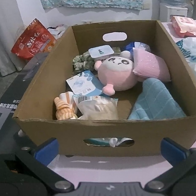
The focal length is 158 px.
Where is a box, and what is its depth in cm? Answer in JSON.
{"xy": [108, 129], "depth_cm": 19.4}
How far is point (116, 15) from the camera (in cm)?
167.8
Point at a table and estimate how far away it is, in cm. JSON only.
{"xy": [108, 171], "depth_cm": 25.2}
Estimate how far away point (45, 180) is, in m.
0.06
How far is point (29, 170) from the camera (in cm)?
6.8
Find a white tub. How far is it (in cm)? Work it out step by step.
Position in the image: (101, 51)
Edge pixels: (90, 55), (113, 50)
Size in the image = √((113 - 90)² + (55 - 50)²) = 24 px
Physical size ≈ 6.1 cm
Distance = focal length · physical size / size in the image = 158 · 6.1 / 24 = 40.2 cm
